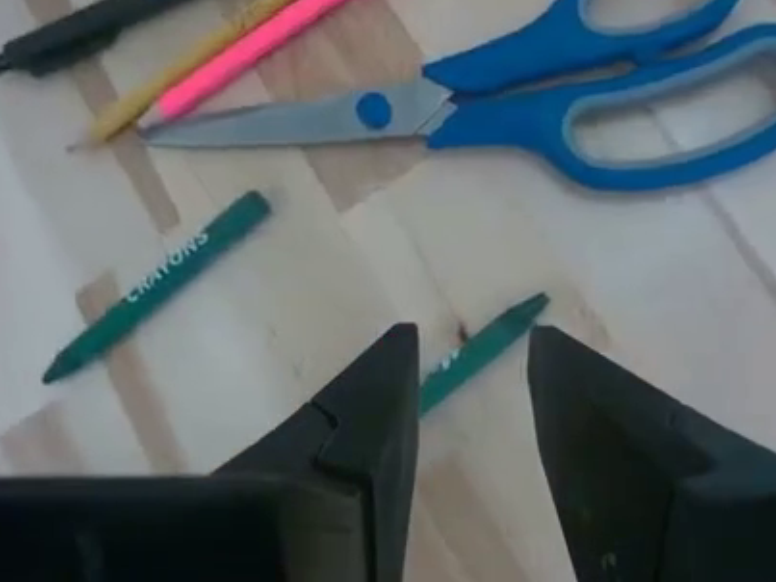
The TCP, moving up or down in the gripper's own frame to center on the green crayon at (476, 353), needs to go 0.033 m down.
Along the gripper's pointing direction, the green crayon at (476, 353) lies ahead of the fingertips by 0.053 m.
